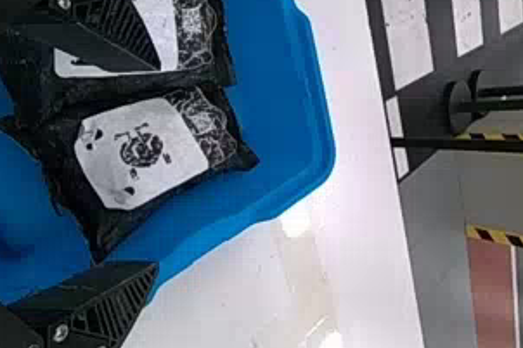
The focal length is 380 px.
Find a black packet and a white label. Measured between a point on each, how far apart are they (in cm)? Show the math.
Black packet: pixel (58, 142), depth ≈ 19.3 cm
White label: pixel (139, 153), depth ≈ 21.2 cm
Gap across the image ≈ 3.5 cm
Depth gap = 21.2 - 19.3 = 1.9 cm
Straight-line distance = √(gap across the image² + depth gap²) = √(3.5² + 1.9²) = 4.0 cm
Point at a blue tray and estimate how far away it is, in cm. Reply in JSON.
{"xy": [32, 243], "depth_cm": 21.1}
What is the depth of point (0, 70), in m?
0.18
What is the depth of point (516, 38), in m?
2.96
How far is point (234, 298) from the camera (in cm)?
32.6
